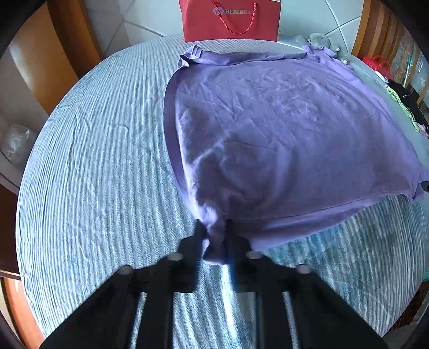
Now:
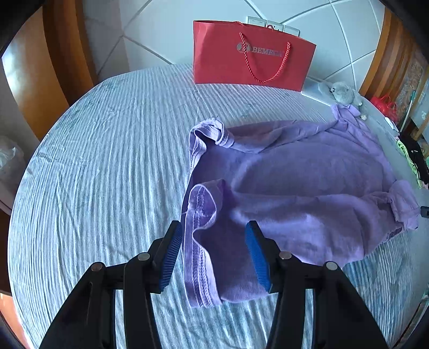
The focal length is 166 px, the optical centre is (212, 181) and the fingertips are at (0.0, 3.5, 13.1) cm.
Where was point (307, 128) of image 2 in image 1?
[274, 55]
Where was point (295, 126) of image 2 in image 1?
[262, 53]
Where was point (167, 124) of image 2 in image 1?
[163, 63]
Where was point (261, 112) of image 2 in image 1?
[235, 50]
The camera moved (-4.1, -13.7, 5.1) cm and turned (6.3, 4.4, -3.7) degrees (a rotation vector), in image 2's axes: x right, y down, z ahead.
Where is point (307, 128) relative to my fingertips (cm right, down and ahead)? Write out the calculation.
Same point in image 1: (274, 55)
Lens distortion: too large to triangulate
Depth ≈ 24.5 cm
Right of the camera ≈ 16.5 cm
Down from the camera ≈ -9.1 cm
From the fingertips = (right, down, depth) - fingertips = (16.5, -9.1, 24.5) - (0.0, 3.5, 13.1) = (16.5, -12.6, 11.4) cm
Is that point where the fingertips would close? no
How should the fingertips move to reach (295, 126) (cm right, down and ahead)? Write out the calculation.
Same point in image 1: (262, 53)
Lens distortion: too large to triangulate
Depth ≈ 24.2 cm
Right of the camera ≈ 13.9 cm
Down from the camera ≈ -9.3 cm
From the fingertips = (right, down, depth) - fingertips = (13.9, -9.3, 24.2) - (0.0, 3.5, 13.1) = (13.9, -12.8, 11.1) cm
Is that point where the fingertips would close? no
